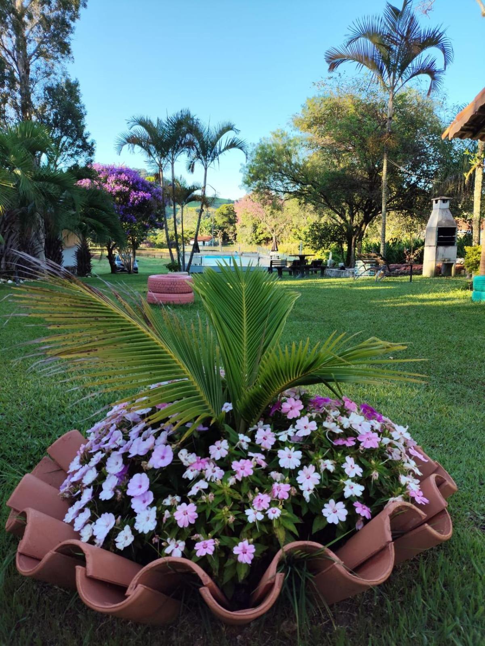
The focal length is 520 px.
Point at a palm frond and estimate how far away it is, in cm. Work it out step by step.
Location: (126, 345)
Endpoints: (19, 289), (223, 399)
Apparent span = sqrt((223 - 19)**2 + (399 - 289)**2) = 232 px
Physical span ~ 57.9 cm
Depth = focal length * physical span / apparent span = 520 * 57.9 / 232 = 129.8 cm
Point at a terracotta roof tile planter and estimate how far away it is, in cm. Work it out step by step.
Location: (168, 573)
Endpoints: (19, 550), (449, 537)
Apparent span = sqrt((449 - 19)**2 + (550 - 537)**2) = 430 px
Physical span ~ 98.9 cm
Depth = focal length * physical span / apparent span = 520 * 98.9 / 430 = 119.6 cm
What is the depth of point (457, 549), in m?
1.542
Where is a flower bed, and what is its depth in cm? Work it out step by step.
Location: (230, 508)
Endpoints: (7, 527), (452, 488)
Apparent span = sqrt((452 - 7)**2 + (527 - 488)**2) = 447 px
Physical span ~ 110.2 cm
Depth = focal length * physical span / apparent span = 520 * 110.2 / 447 = 128.2 cm
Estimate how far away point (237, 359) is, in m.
1.524
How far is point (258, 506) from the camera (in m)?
1.206
